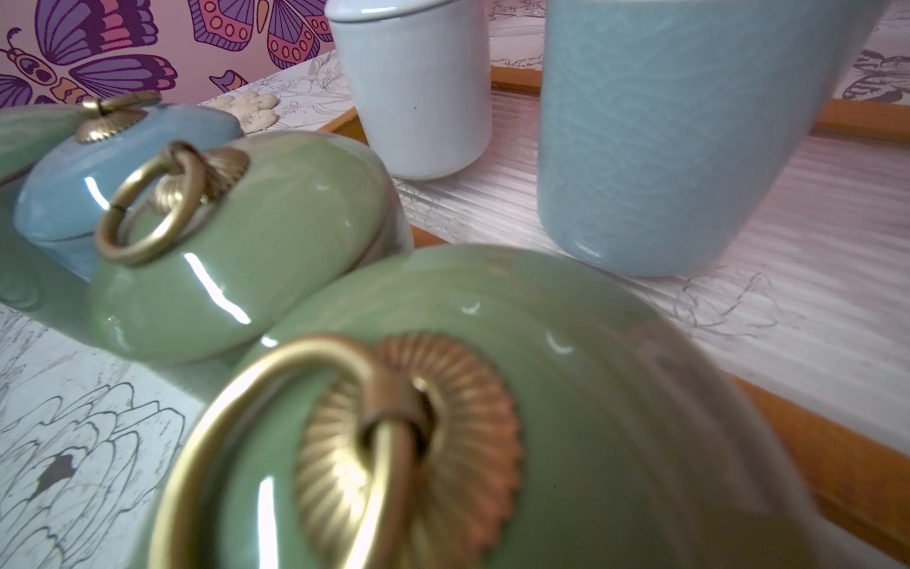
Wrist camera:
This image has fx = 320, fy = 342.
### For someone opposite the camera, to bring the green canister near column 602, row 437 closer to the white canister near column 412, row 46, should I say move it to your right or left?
right

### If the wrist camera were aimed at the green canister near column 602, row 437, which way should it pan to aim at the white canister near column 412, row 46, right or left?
left

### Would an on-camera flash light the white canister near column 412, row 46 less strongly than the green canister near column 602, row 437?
yes

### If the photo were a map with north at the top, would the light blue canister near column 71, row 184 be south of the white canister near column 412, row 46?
yes

